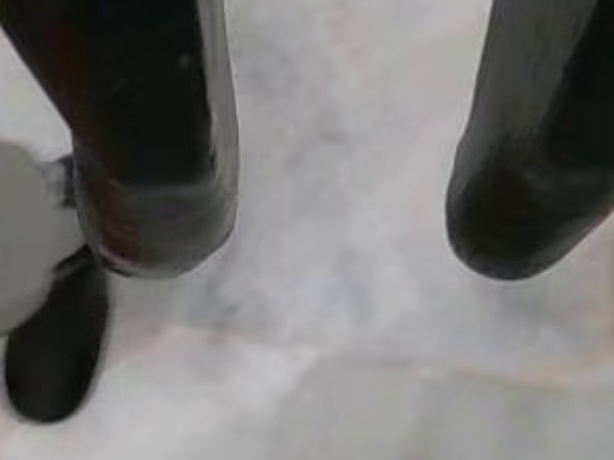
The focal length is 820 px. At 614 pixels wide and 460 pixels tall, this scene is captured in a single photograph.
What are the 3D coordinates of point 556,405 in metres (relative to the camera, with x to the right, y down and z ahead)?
(0.188, 0.133, 0.619)

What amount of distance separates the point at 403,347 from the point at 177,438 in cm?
17.8

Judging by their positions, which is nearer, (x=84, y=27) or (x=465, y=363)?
(x=84, y=27)

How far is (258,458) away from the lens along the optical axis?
1.919ft

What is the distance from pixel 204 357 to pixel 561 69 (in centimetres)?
54.2

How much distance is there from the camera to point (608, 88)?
0.07 metres

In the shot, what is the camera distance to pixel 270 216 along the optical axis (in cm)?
61.0

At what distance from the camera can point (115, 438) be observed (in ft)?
1.88

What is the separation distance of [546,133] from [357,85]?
1.856ft

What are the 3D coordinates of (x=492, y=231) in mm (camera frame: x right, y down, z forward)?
(20, 0, 91)

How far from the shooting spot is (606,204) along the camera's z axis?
84 mm

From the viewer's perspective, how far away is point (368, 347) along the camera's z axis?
606 mm

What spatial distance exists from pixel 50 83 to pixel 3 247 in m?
0.26

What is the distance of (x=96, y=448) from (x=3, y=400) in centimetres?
7.4

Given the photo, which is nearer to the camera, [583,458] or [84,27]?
[84,27]

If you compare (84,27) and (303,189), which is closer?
(84,27)

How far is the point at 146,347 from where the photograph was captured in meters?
0.59

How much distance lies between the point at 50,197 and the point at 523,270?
29.2 centimetres

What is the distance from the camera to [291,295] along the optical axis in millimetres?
604

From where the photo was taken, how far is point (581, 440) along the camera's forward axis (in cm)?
61.7

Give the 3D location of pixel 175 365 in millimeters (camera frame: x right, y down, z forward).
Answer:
(-96, 99, 587)
